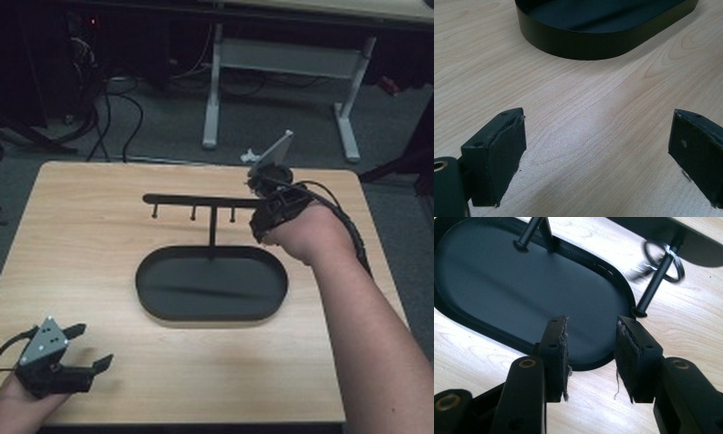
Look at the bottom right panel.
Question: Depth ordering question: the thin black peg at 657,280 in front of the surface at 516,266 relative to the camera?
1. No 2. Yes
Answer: 2.

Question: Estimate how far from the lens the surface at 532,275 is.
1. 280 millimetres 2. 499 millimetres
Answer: 1.

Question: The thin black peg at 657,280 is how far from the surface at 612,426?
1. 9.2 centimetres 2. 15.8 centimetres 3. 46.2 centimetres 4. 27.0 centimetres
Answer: 4.

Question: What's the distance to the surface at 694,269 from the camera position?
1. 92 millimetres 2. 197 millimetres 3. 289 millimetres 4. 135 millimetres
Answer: 3.

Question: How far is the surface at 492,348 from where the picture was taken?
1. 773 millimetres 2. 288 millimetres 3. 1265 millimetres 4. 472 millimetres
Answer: 2.

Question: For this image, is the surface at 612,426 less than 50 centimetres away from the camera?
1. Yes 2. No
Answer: 1.

